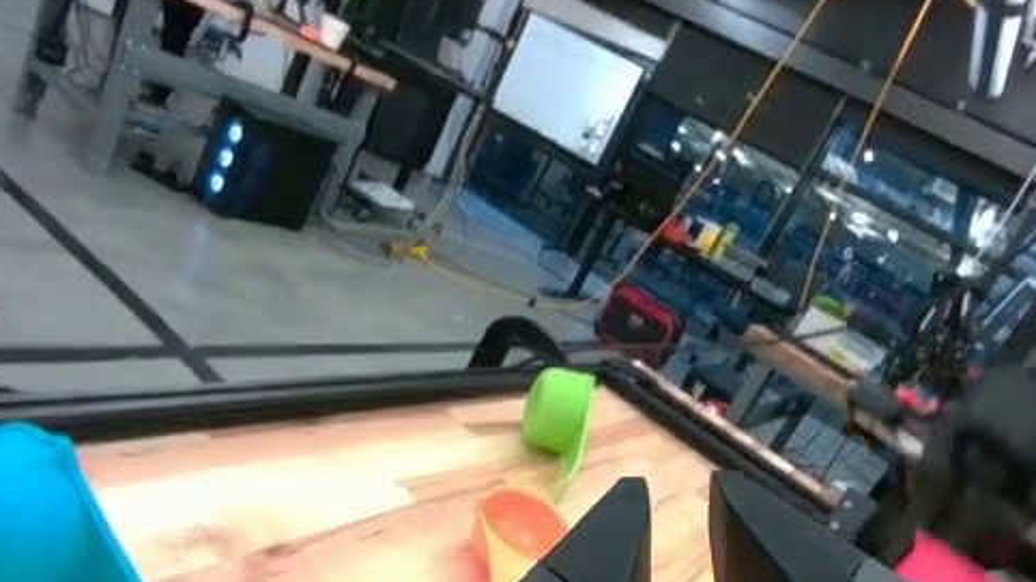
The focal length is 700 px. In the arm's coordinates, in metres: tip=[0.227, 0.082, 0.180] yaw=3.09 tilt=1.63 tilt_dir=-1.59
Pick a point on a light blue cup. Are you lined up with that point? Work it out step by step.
Light blue cup: at (20, 550)
Spot straight below the gripper: below the picture
Error right in the picture ≈ -0.145 m
Error up in the picture ≈ 0.101 m
Picture right, in the arm's axes = (cos(yaw), sin(yaw)) = (cos(3.09), sin(3.09)) = (-0.999, 0.052)
Picture up, in the arm's axes = (-sin(yaw), cos(yaw)) = (-0.052, -0.999)
Move = error right × picture right + error up × picture up = -0.145 × (-0.999, 0.052) + 0.101 × (-0.052, -0.999) = (0.140, -0.108) m
New position = tip + move = (0.227, 0.082) + (0.140, -0.108) = (0.367, -0.026) m
Distance to move = √(0.140² + (-0.108)²) = 0.177 m
Lined up (within 0.02 m)? 0.177 ≥ 0.02, so no
